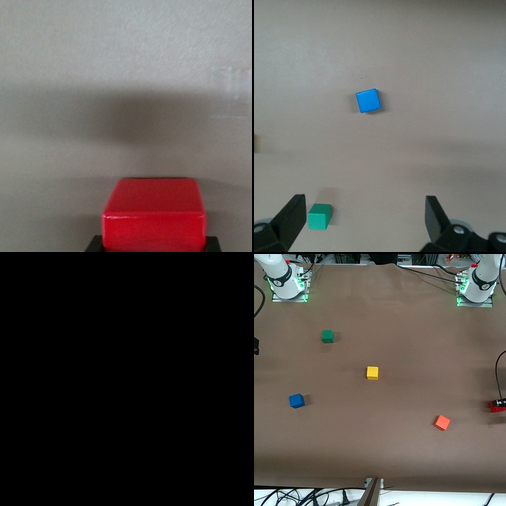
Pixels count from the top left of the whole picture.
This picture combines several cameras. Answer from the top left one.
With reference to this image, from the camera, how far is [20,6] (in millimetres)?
177

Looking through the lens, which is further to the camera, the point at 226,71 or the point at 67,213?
the point at 67,213

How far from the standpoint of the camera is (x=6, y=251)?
0.207 meters

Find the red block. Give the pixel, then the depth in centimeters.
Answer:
(154, 221), 14.0 centimeters

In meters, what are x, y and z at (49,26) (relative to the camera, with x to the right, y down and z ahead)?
(-0.042, -0.056, 0.177)

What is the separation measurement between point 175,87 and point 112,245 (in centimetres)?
9.4

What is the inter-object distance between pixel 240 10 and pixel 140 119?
8.6cm

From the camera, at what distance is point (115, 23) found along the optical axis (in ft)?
0.566

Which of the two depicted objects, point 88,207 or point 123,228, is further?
point 88,207

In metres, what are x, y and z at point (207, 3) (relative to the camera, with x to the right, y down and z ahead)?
(0.046, -0.070, 0.164)

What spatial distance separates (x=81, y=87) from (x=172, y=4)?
0.071m

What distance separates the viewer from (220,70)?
169mm

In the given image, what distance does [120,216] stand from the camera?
142mm

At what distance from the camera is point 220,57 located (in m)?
0.168

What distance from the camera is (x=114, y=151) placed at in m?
0.186

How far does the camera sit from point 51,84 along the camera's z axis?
0.601 feet

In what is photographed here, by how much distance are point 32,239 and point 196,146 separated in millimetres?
126

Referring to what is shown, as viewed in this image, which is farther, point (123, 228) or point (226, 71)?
point (226, 71)
